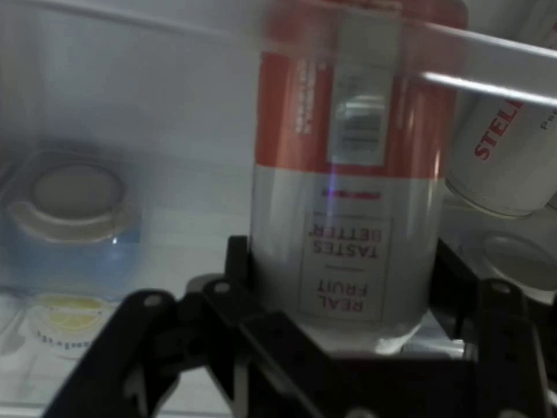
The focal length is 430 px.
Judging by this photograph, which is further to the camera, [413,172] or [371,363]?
[413,172]

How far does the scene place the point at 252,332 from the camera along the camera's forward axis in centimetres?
9.4

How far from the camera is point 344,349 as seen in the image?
0.437 ft

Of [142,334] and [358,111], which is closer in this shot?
[142,334]

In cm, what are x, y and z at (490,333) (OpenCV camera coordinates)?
(4.7, 2.8, 9.7)

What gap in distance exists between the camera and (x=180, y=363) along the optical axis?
0.378ft

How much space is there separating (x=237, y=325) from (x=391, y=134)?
7.0 centimetres

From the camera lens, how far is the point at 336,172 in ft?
0.417

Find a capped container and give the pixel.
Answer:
[79,195]

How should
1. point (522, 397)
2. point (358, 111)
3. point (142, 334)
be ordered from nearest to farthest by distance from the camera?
1. point (522, 397)
2. point (142, 334)
3. point (358, 111)

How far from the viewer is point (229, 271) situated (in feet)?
0.433

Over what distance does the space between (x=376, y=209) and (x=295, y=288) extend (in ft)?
0.113

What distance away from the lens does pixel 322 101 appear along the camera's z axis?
12.5cm

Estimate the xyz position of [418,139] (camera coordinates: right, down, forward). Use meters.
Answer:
(0.041, -0.020, 0.127)

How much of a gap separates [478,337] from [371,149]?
0.187 feet

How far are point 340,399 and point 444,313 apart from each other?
0.267ft

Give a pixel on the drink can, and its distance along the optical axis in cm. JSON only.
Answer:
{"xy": [351, 191], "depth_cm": 12.7}

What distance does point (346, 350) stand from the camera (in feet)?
0.437

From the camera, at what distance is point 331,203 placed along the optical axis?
12.9 centimetres
